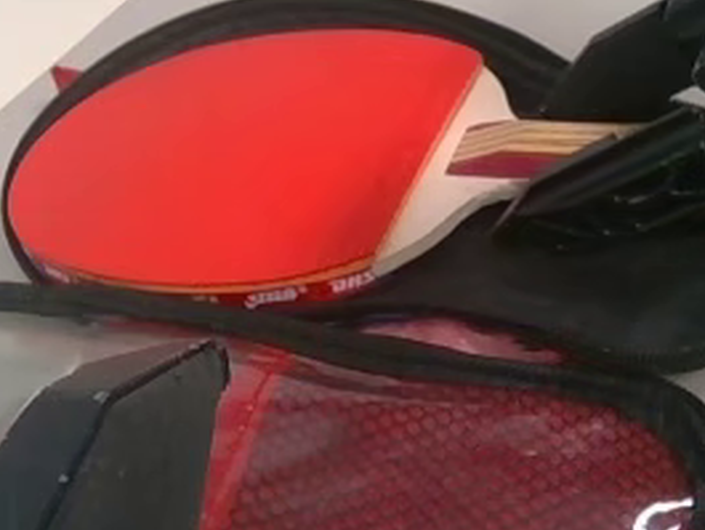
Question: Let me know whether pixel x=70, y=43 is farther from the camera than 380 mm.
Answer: yes

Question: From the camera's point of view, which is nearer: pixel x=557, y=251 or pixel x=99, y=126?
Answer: pixel x=557, y=251

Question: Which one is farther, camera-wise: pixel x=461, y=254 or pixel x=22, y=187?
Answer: pixel x=22, y=187

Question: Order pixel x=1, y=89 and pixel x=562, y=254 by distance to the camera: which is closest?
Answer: pixel x=562, y=254

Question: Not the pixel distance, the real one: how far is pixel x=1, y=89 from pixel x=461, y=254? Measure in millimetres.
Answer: 301

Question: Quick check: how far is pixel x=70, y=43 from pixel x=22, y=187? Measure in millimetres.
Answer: 178

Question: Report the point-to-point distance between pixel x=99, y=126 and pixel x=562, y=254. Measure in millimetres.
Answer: 192

